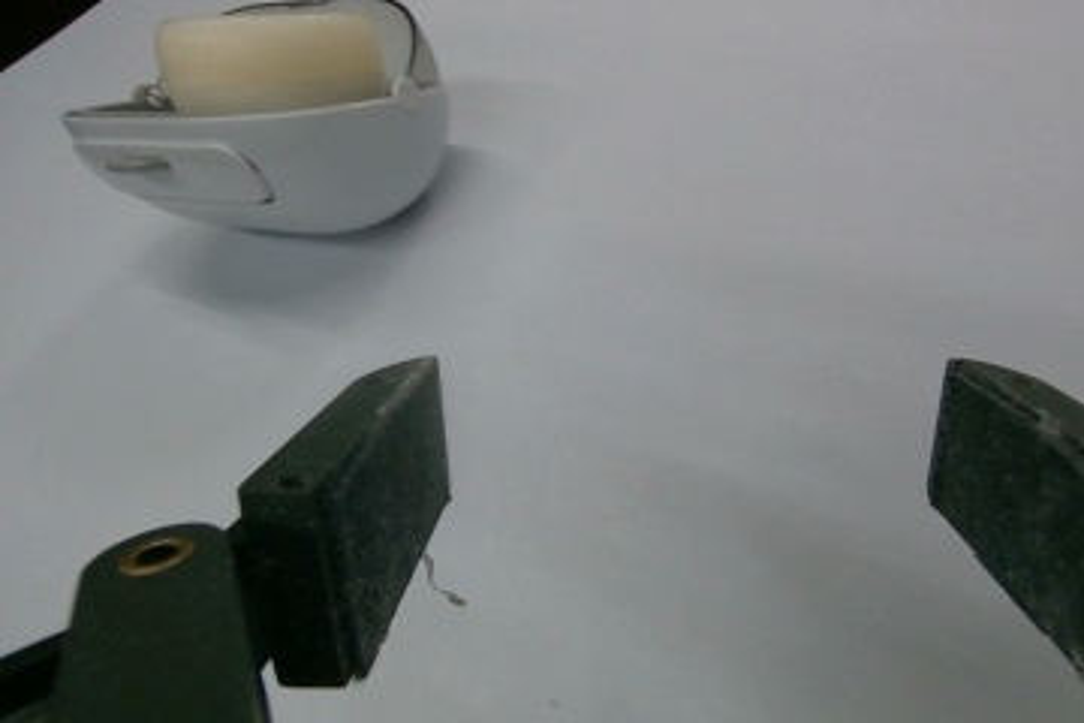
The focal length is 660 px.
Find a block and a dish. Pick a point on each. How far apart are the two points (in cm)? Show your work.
Block: pixel (272, 61), depth ≈ 19.6 cm
Dish: pixel (287, 149), depth ≈ 18.5 cm
Difference in the image plane ≈ 3.2 cm
Depth difference = 19.6 - 18.5 = 1.1 cm
Distance = sqrt(difference in the image plane^2 + depth difference^2) = sqrt(3.2^2 + 1.1^2) = 3.4 cm
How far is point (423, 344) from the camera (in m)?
0.200
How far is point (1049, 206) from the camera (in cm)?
17.2
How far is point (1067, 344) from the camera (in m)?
0.147
